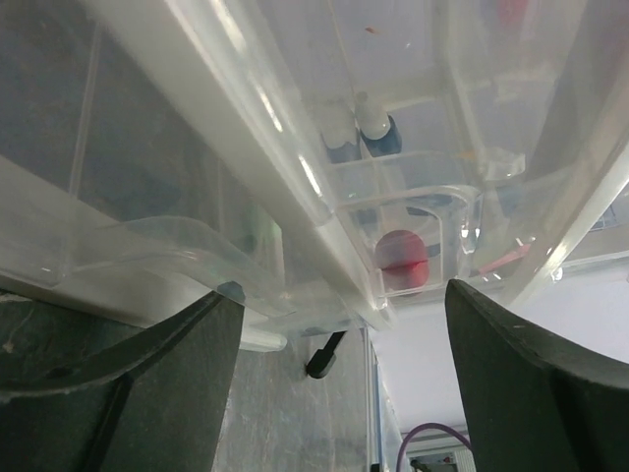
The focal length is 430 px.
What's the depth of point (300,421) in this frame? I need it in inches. Its depth is about 10.7 in.
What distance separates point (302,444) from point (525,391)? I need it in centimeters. approx 21.7 cm
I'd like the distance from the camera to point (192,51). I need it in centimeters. That's 4.7 cm.
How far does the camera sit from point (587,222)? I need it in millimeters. 105 mm from the camera.
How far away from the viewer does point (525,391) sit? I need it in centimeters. Estimated at 8.0 cm.
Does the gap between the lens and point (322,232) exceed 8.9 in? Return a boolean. false
